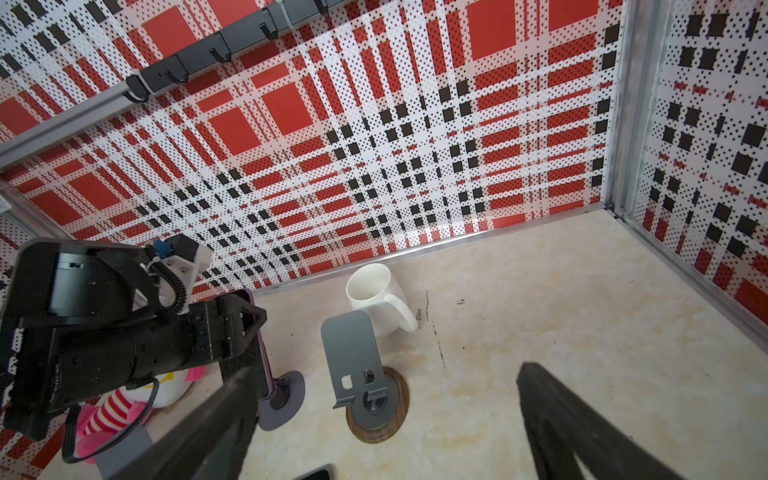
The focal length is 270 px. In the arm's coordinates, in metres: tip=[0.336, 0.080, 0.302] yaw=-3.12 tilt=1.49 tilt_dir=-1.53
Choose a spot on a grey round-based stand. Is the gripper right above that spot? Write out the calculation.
Grey round-based stand: at (276, 415)
Where the gripper would land: below the picture
Offset right in the picture ≈ -0.279 m
Offset up in the picture ≈ 0.169 m
Picture right, in the arm's axes = (cos(yaw), sin(yaw)) = (cos(-3.12), sin(-3.12)) = (-1.000, -0.022)
Picture up, in the arm's axes = (-sin(yaw), cos(yaw)) = (0.022, -1.000)
Move = offset right × picture right + offset up × picture up = -0.279 × (-1.000, -0.022) + 0.169 × (0.022, -1.000) = (0.283, -0.163) m
New position = tip + move = (0.336, 0.080) + (0.283, -0.163) = (0.619, -0.083) m
Distance to move = √(0.283² + (-0.163)²) = 0.327 m
Lined up (within 0.02 m)? 0.327 ≥ 0.02, so no
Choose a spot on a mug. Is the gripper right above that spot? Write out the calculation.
Mug: at (385, 299)
Where the gripper would land: below the picture
Offset right in the picture ≈ -0.068 m
Offset up in the picture ≈ 0.255 m
Picture right, in the arm's axes = (cos(yaw), sin(yaw)) = (cos(-3.12), sin(-3.12)) = (-1.000, -0.022)
Picture up, in the arm's axes = (-sin(yaw), cos(yaw)) = (0.022, -1.000)
Move = offset right × picture right + offset up × picture up = -0.068 × (-1.000, -0.022) + 0.255 × (0.022, -1.000) = (0.074, -0.254) m
New position = tip + move = (0.336, 0.080) + (0.074, -0.254) = (0.410, -0.174) m
Distance to move = √(0.074² + (-0.254)²) = 0.265 m
Lined up (within 0.02 m)? 0.265 ≥ 0.02, so no
